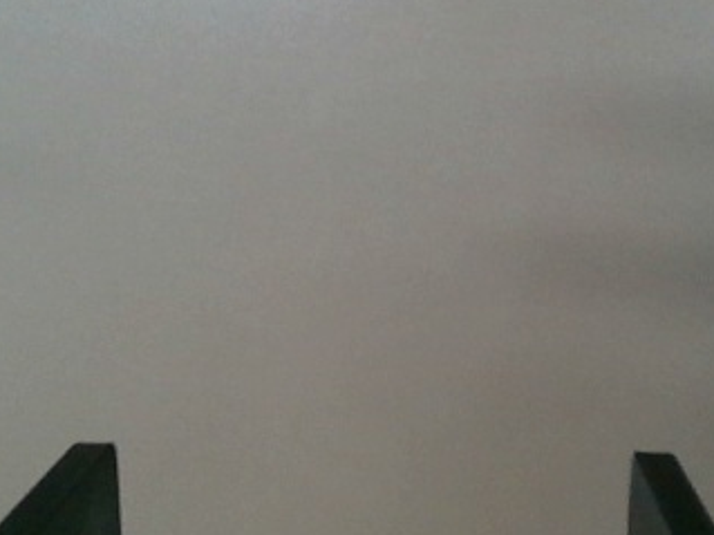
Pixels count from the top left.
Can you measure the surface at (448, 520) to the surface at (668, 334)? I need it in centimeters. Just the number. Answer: 20.2
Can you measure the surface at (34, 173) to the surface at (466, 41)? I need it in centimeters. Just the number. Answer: 29.8
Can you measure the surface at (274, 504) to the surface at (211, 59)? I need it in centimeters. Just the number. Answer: 31.4
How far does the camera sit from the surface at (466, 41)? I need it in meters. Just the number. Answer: 0.530
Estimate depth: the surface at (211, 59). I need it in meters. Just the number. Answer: 0.553
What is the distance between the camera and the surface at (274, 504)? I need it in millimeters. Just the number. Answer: 641
